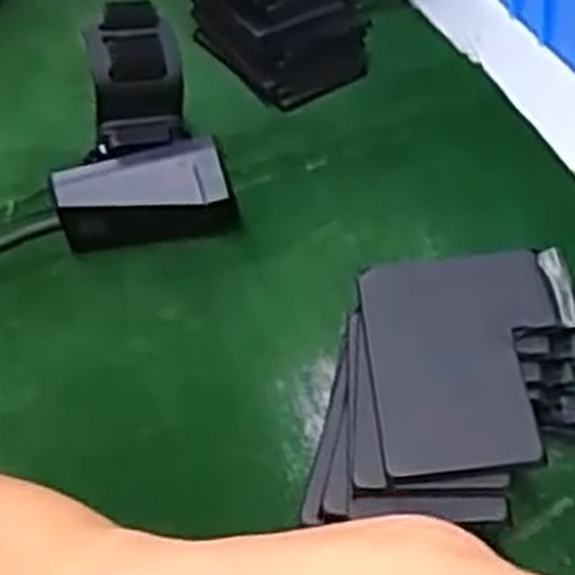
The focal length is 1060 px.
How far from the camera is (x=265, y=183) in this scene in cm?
46.3

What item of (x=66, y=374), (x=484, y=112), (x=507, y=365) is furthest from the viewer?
(x=484, y=112)

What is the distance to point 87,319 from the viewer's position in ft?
1.359

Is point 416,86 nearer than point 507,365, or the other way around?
point 507,365

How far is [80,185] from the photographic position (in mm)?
423

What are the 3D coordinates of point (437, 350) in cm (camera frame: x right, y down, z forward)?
(4.9, 2.1, 34.4)

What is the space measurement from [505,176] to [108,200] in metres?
0.163

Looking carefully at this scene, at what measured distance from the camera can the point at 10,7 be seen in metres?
0.610

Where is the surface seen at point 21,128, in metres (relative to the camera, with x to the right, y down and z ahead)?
(-0.126, -0.076, 0.517)

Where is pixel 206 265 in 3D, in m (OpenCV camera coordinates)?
(-0.033, -0.009, 0.432)

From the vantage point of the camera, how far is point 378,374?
35.1 cm

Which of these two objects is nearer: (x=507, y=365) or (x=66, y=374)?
(x=507, y=365)

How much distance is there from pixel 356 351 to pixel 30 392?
0.126 meters

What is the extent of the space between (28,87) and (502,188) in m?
0.248

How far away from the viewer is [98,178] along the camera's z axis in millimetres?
425

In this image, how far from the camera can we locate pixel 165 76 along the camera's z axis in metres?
0.427

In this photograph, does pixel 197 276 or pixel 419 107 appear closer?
pixel 197 276

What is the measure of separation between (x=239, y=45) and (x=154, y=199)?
0.358 feet

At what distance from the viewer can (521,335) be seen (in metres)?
0.336

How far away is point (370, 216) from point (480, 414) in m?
0.125

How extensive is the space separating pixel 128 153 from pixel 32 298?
0.069 meters

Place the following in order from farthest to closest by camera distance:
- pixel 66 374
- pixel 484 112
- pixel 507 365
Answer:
pixel 484 112, pixel 66 374, pixel 507 365

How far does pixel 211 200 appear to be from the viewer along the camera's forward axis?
425 mm
